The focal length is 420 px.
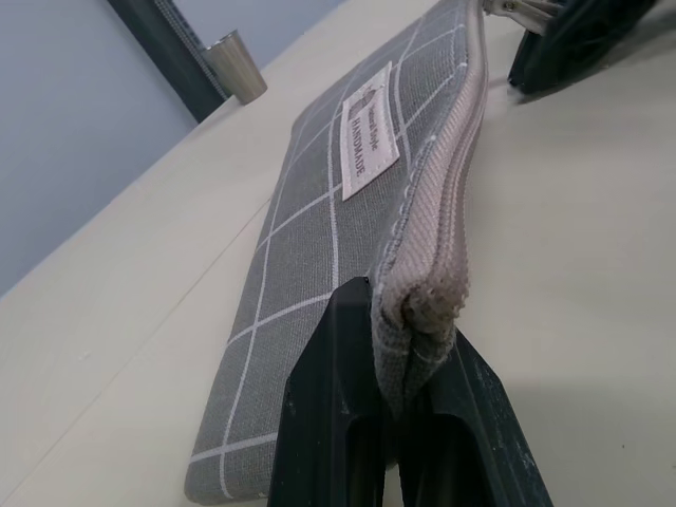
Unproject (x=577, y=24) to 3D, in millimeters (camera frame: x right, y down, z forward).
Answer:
(103, -100, 179)

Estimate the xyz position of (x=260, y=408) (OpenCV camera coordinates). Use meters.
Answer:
(-0.023, 0.044, 0.119)

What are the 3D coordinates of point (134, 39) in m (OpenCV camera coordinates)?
(-0.433, -0.457, 0.875)

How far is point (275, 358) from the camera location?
127mm

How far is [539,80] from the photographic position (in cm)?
19.4

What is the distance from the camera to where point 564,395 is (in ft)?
0.31

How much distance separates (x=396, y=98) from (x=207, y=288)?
0.15 meters

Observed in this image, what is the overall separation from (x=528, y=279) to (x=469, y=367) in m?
0.07

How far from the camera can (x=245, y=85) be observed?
55.7 centimetres

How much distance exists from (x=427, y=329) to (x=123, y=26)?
1.03m

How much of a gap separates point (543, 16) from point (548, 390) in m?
0.17

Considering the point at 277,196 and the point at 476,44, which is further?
the point at 277,196

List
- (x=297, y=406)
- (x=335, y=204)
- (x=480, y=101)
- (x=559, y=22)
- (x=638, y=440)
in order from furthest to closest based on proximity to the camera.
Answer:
(x=559, y=22) → (x=335, y=204) → (x=480, y=101) → (x=638, y=440) → (x=297, y=406)

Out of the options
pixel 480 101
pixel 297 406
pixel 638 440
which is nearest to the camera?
pixel 297 406

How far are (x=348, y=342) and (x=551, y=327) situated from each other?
0.07 metres

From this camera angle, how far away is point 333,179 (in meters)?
0.16

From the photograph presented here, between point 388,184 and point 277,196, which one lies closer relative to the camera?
point 388,184

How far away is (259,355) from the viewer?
134 millimetres

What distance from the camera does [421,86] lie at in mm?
142

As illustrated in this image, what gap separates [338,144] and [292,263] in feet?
0.18

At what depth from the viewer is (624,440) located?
84mm

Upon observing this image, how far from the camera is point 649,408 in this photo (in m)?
0.09
